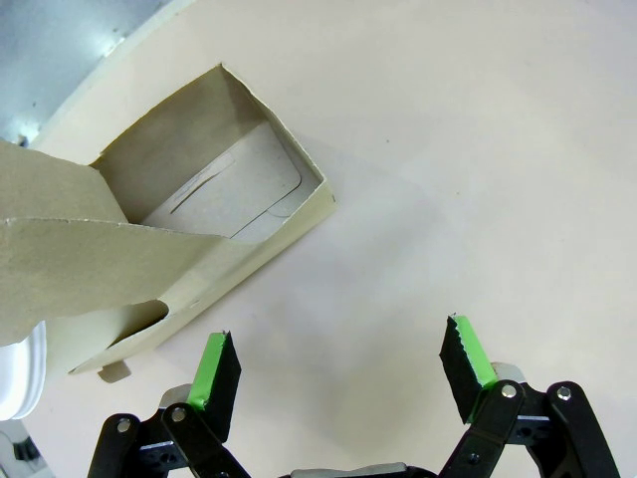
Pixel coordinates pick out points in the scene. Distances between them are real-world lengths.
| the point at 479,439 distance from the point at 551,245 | 19.9 centimeters |
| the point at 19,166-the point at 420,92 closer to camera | the point at 19,166 |
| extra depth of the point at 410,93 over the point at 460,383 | 12.8 centimeters |
